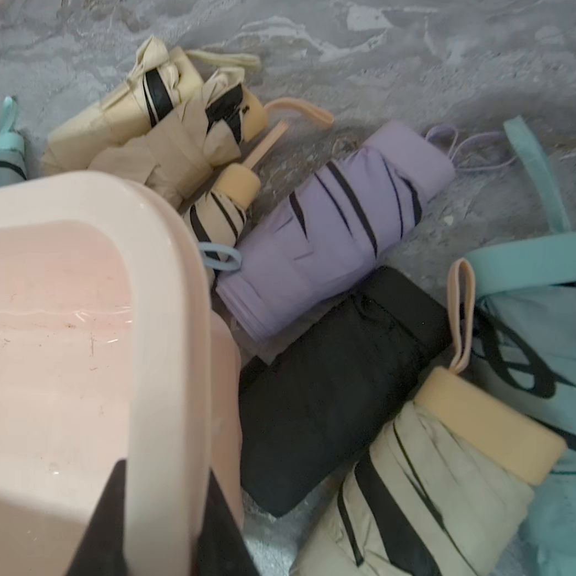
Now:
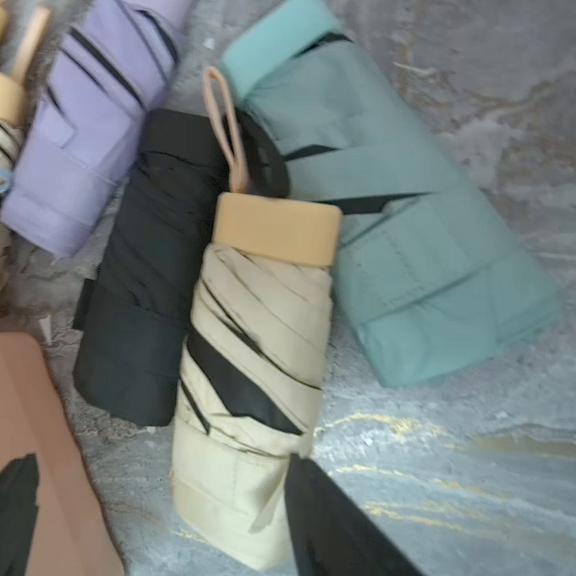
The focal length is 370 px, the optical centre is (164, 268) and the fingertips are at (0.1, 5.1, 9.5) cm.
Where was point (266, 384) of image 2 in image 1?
[439, 557]
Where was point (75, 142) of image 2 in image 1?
[308, 259]
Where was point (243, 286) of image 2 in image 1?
[442, 461]
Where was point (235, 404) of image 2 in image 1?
[398, 555]
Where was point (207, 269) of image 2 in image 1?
[402, 425]
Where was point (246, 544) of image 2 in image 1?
out of view
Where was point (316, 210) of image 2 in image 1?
[542, 433]
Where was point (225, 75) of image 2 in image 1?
[475, 270]
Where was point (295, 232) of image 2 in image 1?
[513, 441]
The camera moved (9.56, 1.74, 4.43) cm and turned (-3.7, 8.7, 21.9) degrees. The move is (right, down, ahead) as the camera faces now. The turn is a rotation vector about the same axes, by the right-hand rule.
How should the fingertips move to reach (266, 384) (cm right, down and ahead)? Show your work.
In image 1: (439, 557)
Lens distortion: small
With the camera's turn undone = (439, 557) rotated by (3.7, -8.7, -21.9) degrees = (422, 399)
Parallax in x = 422 - 266 = 156 px
Pixels from centre = 422 - 164 = 258 px
Depth = (focal length * move right - pixels from centre * move ahead) / parallax = (370 * 9.56 - 258 * 4.43) / 156 = (3537.2 - 1142.94) / 156 = 2394.26 / 156 = 15.3 cm
Right of the camera ~ 4.3 cm
Down from the camera ~ 4.5 cm
Offset = (right, down, depth) - fingertips = (4.3, 4.5, 15.3) - (0.1, 5.1, 9.5) = (4.2, -0.6, 5.8) cm
Between the fingers? no
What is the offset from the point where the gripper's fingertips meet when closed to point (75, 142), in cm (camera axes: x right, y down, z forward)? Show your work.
In image 1: (308, 259)
Lens distortion: small
With the camera's turn undone = (308, 259) rotated by (3.7, -8.7, -21.9) degrees = (231, 196)
Parallax in x = 231 - 75 = 156 px
Pixels from centre = 231 - 164 = 67 px
Depth = (focal length * move right - pixels from centre * move ahead) / parallax = (370 * 9.56 - 67 * 4.43) / 156 = (3537.2 - 296.81) / 156 = 3240.39 / 156 = 20.8 cm
Right of the camera ~ -5.0 cm
Down from the camera ~ -6.6 cm
Offset = (right, down, depth) - fingertips = (-5.0, -6.6, 20.8) - (0.1, 5.1, 9.5) = (-5.1, -11.7, 11.3) cm
Between the fingers? no
